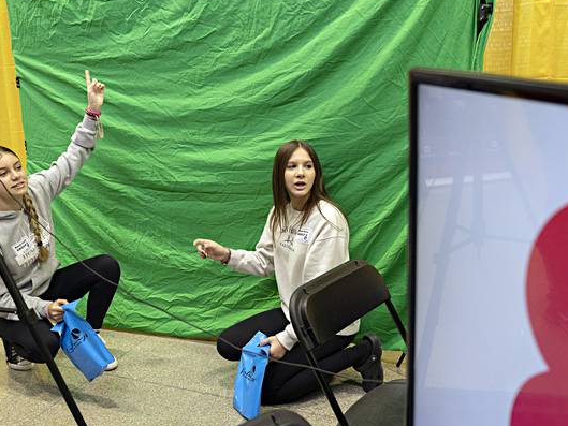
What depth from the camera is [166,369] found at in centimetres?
279

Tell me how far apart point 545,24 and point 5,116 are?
2521 millimetres

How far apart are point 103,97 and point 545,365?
254 cm

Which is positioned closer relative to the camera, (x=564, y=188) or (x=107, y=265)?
(x=564, y=188)

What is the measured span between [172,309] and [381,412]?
58.1 inches

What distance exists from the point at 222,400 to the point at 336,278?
0.98m

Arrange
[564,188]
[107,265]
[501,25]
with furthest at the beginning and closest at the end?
[107,265], [501,25], [564,188]

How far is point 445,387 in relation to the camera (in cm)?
75

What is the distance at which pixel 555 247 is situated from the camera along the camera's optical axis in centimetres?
55

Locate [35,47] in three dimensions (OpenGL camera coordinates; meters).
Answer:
(-1.02, 0.68, -3.04)

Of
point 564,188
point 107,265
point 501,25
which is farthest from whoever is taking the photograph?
point 107,265

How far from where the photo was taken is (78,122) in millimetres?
3013

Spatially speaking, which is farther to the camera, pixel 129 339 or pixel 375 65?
pixel 129 339

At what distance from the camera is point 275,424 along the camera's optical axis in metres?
1.01

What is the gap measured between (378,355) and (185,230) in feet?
3.13

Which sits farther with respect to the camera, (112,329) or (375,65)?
(112,329)

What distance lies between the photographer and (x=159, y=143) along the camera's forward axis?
2.92 meters

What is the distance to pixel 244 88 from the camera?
273 centimetres

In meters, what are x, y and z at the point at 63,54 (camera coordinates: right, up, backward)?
(-0.89, 0.64, -3.00)

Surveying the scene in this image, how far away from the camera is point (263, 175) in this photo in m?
2.78

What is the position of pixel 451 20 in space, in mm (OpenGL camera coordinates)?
(553, 634, -2400)

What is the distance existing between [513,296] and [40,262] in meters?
2.37

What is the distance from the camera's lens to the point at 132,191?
119 inches
